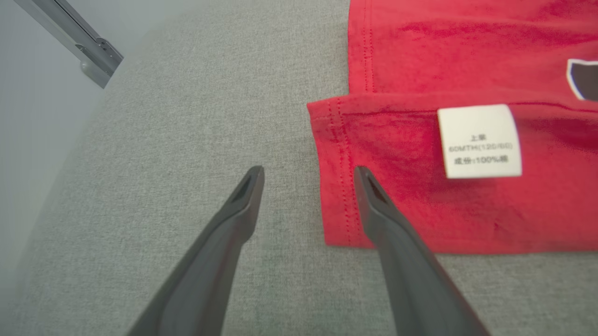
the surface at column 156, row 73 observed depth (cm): 24.9
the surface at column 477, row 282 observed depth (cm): 10.5
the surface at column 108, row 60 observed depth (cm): 67.4
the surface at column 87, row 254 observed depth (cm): 15.9
